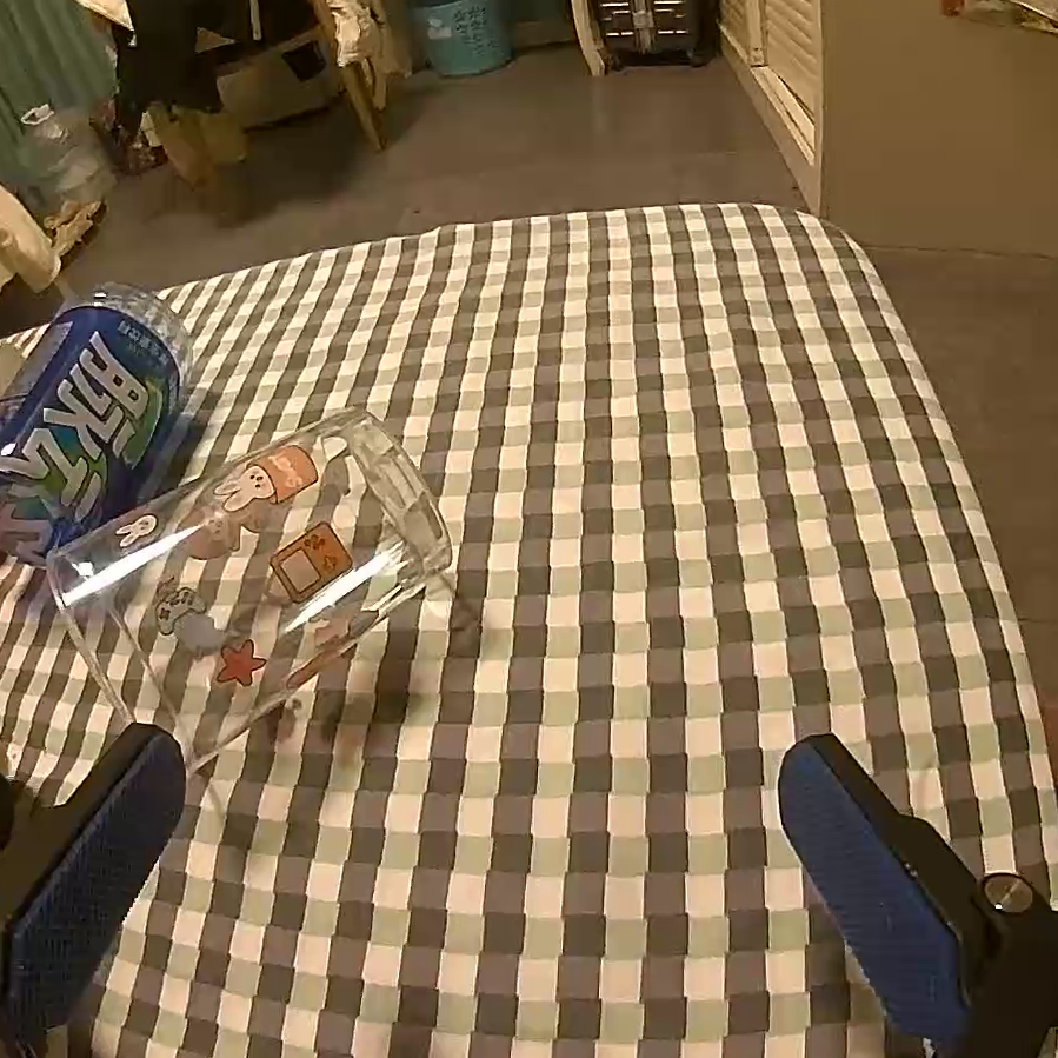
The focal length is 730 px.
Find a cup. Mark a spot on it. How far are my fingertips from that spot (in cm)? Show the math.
Where the fingertips would meet: at (489, 725), depth ≈ 12.9 cm
Cup: at (206, 604), depth ≈ 15.8 cm
Forward = object depth - fingertip depth = 15.8 - 12.9 = 2.9 cm
Right of the fingertips ≈ -6.5 cm
Down from the fingertips ≈ -1.8 cm
Straight-line distance = √(forward² + right² + down²) = √(2.9² + (-6.5)² + (-1.8)²) = 7.3 cm
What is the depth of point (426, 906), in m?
0.156
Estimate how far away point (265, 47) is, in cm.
142.6
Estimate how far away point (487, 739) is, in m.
0.181
